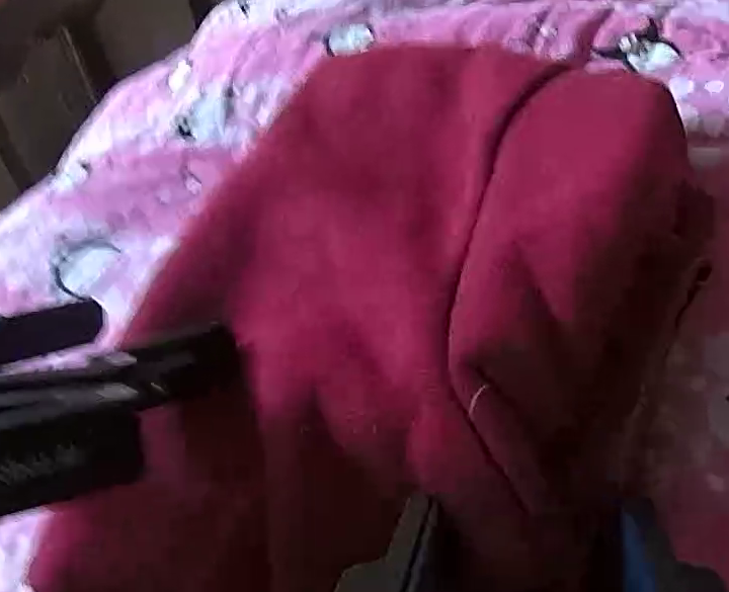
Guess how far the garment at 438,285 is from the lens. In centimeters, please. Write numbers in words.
fifteen centimetres
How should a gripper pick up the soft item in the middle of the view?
Pinch a fold and lift gently.
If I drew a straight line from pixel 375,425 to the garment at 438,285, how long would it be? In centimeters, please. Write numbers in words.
four centimetres
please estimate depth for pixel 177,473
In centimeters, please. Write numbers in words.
sixteen centimetres
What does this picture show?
A dark red piece of fabric, apparently a garment, lies on a pink and white patterned bedspread, with dark gripper parts reaching in from the left and bottom edges.
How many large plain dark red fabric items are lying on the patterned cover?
There is one large plain dark red fabric item.
